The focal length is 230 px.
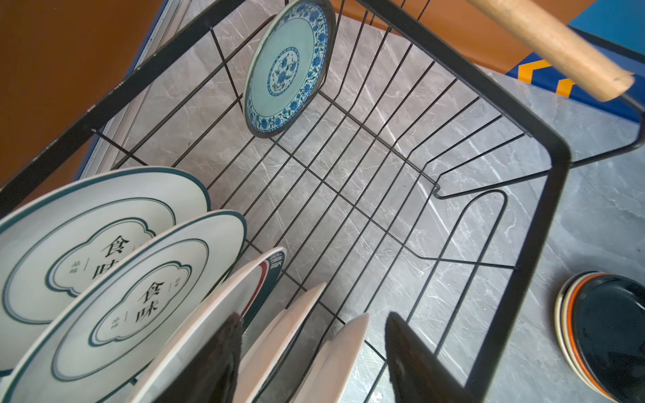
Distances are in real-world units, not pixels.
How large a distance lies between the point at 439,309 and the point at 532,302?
149mm

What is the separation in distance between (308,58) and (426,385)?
0.302 metres

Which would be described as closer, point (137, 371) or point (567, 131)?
point (137, 371)

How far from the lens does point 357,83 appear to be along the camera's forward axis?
0.365m

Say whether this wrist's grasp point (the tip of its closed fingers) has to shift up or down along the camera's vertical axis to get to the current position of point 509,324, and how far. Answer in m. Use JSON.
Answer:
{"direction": "down", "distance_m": 0.032}

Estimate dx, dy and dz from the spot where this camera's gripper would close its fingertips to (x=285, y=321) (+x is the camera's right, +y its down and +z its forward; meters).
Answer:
(-0.020, 0.031, 0.066)

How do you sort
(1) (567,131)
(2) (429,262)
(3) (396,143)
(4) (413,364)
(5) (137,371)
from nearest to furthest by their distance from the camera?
1. (4) (413,364)
2. (5) (137,371)
3. (2) (429,262)
4. (3) (396,143)
5. (1) (567,131)

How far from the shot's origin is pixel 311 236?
1.004 feet

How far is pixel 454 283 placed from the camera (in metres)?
0.320

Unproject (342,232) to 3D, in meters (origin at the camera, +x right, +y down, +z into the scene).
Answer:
(0.039, 0.044, 0.313)

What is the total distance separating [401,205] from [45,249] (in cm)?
35.8

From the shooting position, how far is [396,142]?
13.68 inches

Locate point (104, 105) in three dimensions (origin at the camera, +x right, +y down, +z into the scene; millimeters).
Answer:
(-148, -61, 159)

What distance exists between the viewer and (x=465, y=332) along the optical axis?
309 mm

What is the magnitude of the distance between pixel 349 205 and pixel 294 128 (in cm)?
13.3

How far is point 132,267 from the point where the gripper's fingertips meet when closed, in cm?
13.1

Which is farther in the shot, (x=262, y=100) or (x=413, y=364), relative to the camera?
(x=262, y=100)

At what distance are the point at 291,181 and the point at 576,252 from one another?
1.508 feet

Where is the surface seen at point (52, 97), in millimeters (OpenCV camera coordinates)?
(-312, -112, 269)

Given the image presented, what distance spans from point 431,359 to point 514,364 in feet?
1.239

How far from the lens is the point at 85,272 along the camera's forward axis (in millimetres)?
184

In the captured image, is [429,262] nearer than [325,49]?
No

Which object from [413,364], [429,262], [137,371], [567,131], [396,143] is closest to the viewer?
[413,364]

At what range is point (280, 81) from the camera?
263 millimetres

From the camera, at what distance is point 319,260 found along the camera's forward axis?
30.1 cm

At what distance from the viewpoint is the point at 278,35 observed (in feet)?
0.691

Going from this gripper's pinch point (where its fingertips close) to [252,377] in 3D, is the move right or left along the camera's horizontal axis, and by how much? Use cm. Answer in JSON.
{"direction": "left", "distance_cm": 3.4}
